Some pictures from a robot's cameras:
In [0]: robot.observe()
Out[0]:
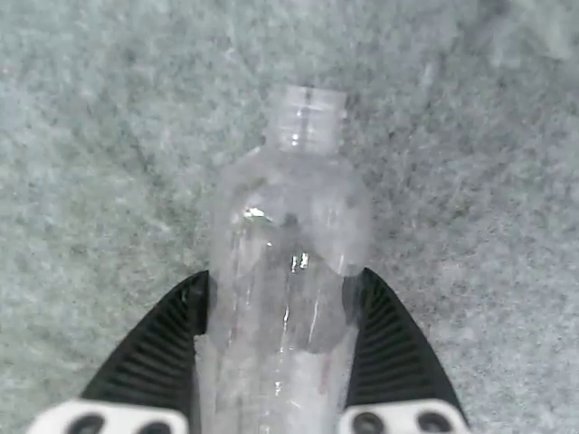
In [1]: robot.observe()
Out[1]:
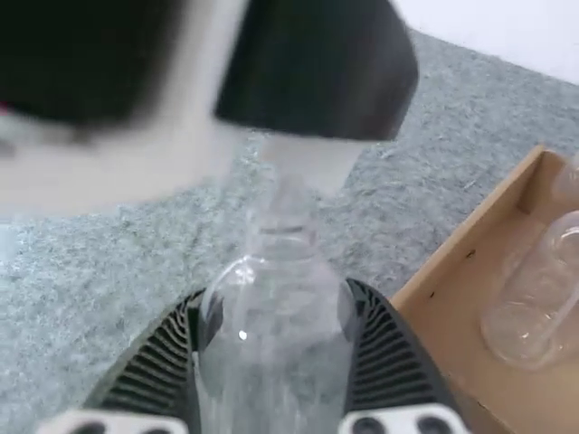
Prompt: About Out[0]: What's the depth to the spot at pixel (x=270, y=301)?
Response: Approximately 12.0 cm.

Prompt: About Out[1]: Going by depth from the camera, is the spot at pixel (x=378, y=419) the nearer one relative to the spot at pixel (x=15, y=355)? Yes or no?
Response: Yes.

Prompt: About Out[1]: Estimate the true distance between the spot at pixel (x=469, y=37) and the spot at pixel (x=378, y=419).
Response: I'd say 52.3 cm.

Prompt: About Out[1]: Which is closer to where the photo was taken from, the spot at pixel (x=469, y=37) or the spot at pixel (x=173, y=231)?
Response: Pretty sure it's the spot at pixel (x=173, y=231).

